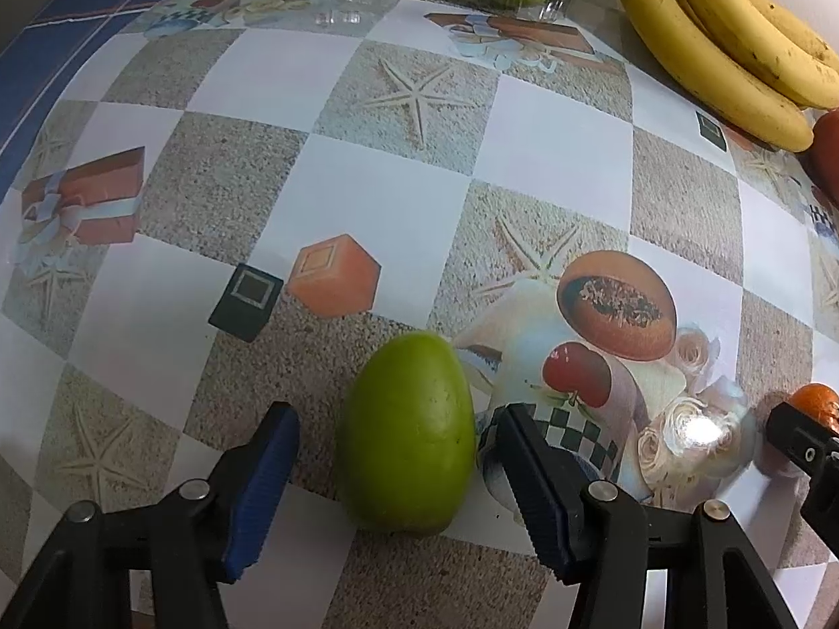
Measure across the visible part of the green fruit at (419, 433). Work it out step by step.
Actual size ≈ 3.4 cm
Opposite edges: (336, 430), (474, 435)
Apparent size = √((474 − 336)² + (435 − 430)²) = 138 px
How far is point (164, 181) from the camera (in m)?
0.151
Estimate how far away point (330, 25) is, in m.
0.178
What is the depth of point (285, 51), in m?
0.170
